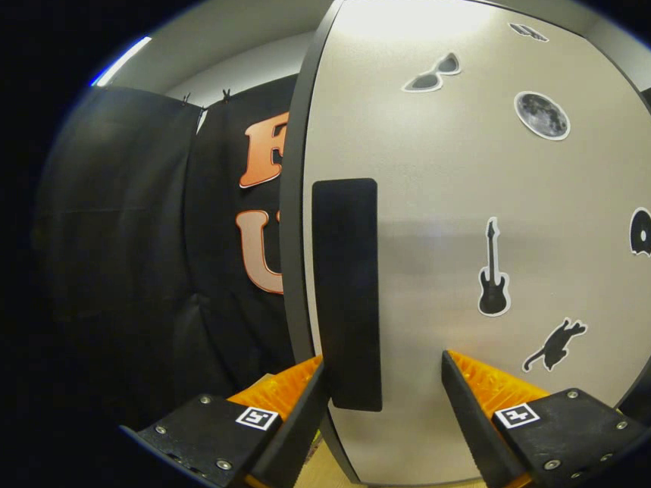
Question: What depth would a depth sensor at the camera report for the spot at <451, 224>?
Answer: 4.6 in

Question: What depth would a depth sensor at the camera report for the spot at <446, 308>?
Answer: 4.6 in

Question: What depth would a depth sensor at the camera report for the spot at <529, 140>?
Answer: 3.9 in

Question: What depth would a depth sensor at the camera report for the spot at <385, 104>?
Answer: 5.1 in

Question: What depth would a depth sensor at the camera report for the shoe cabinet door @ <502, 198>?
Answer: 4.2 in

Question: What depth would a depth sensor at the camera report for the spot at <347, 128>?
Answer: 5.4 in

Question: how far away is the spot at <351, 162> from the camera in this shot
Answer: 5.4 in

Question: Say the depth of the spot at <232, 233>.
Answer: 22.1 in

